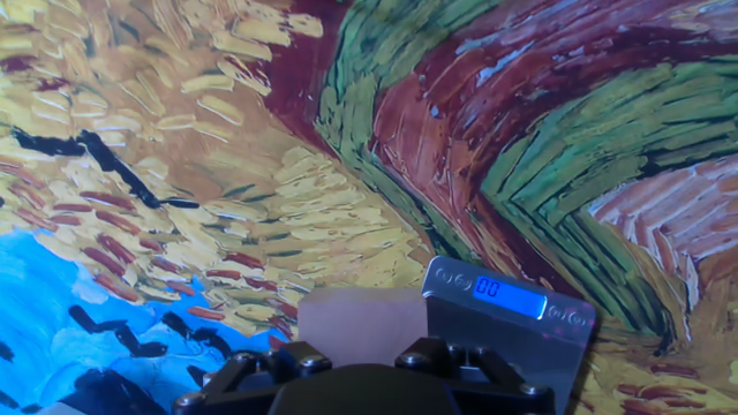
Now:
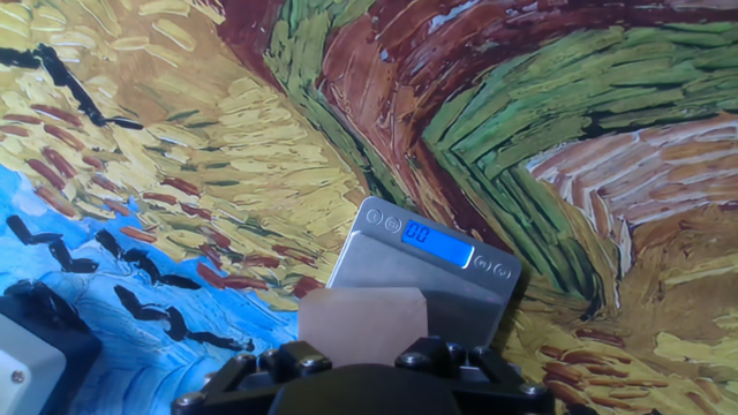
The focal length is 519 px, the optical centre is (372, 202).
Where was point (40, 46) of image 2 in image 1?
[83, 133]
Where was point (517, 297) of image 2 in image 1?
[592, 342]
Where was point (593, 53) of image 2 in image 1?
[643, 93]
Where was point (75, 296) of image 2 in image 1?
[148, 381]
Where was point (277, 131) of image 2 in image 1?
[335, 197]
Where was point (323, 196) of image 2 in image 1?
[387, 257]
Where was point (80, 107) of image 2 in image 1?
[131, 191]
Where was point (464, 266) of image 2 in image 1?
[538, 318]
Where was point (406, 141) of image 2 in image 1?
[465, 195]
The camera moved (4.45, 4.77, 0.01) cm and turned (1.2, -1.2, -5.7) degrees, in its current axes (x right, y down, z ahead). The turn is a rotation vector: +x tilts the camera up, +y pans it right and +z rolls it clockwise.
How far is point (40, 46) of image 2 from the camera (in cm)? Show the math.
In image 1: (83, 133)
Lens distortion: small
Corrected for the turn = (83, 133) rotated by (-1.2, 1.2, 5.7) degrees = (106, 117)
Disparity in y = 117 − 46 = 71 px
Pixels from centre = 117 − 202 = -85 px
Depth = (focal length × move down − pixels from centre × move ahead) / disparity = (519 × 4.77 − (-85) × 0.01) / 71 = (2475.63 − (-0.85)) / 71 = 2476.48 / 71 = 34.9 cm
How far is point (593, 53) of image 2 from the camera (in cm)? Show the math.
In image 1: (643, 93)
Lens distortion: small
Corrected for the turn = (643, 93) rotated by (-1.2, 1.2, 5.7) degrees = (665, 131)
Disparity in y = 131 − 53 = 78 px
Pixels from centre = 131 − 202 = -71 px
Depth = (focal length × move down − pixels from centre × move ahead) / disparity = (519 × 4.77 − (-71) × 0.01) / 78 = (2475.63 − (-0.71)) / 78 = 2476.34 / 78 = 31.7 cm
